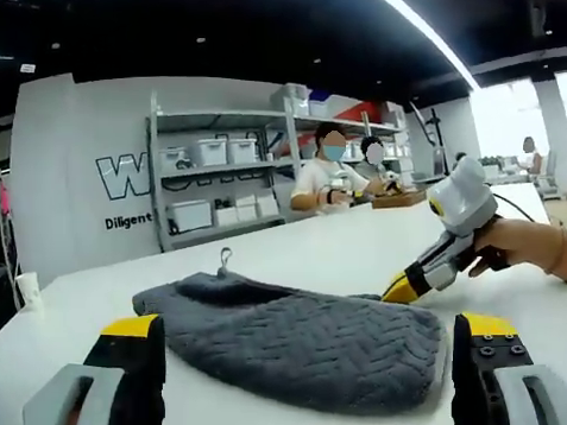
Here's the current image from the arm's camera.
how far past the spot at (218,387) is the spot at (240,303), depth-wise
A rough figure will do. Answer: Approximately 128 mm
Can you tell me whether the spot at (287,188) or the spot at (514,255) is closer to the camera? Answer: The spot at (514,255)
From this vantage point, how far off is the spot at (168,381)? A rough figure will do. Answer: Approximately 186 mm
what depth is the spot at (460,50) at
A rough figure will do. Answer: Approximately 2795 mm
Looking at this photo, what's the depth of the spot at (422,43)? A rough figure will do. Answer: Approximately 2703 mm
